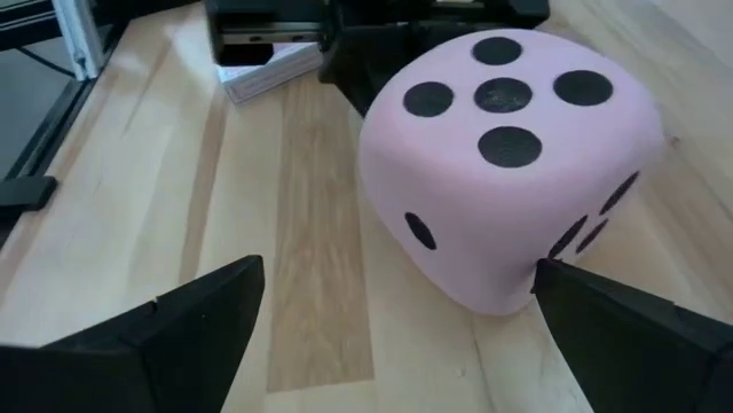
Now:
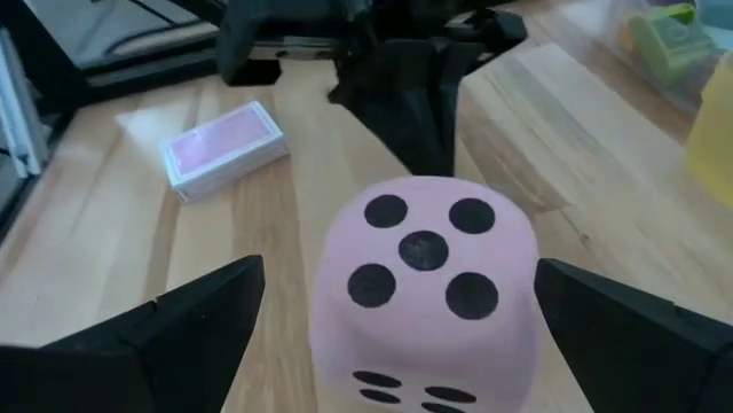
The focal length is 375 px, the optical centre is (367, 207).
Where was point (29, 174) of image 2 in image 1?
[86, 78]
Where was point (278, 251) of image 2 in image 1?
[328, 148]
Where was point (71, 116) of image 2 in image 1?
[124, 26]
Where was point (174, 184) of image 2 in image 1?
[223, 80]
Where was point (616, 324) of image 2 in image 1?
on the gripper
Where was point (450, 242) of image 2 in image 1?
[536, 90]
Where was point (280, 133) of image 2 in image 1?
hidden
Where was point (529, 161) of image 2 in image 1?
hidden
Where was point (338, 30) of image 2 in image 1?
moved
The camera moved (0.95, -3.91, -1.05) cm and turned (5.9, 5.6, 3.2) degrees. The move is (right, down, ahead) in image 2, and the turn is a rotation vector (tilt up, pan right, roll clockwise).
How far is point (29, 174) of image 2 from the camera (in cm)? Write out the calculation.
Same point in image 1: (86, 78)
Lens distortion: small
Corrected for the turn = (86, 78) rotated by (-5.9, -5.6, -3.2) degrees = (27, 129)
Disparity in y = 129 - 174 = -45 px
Pixels from centre = 129 - 207 = -78 px
Depth = (focal length * move down - pixels from centre * move ahead) / disparity = (375 * (-3.91) - (-78) * (-1.05)) / (-45) = (-1466.25 - 81.9) / (-45) = -1548.15 / (-45) = 34.4 cm
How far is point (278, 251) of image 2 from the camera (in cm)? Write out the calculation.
Same point in image 1: (328, 148)
Lens distortion: small
Corrected for the turn = (328, 148) rotated by (-5.9, -5.6, -3.2) degrees = (289, 190)
Disparity in y = 190 - 251 = -61 px
Pixels from centre = 190 - 207 = -17 px
Depth = (focal length * move down - pixels from centre * move ahead) / disparity = (375 * (-3.91) - (-17) * (-1.05)) / (-61) = (-1466.25 - 17.85) / (-61) = -1484.1 / (-61) = 24.3 cm
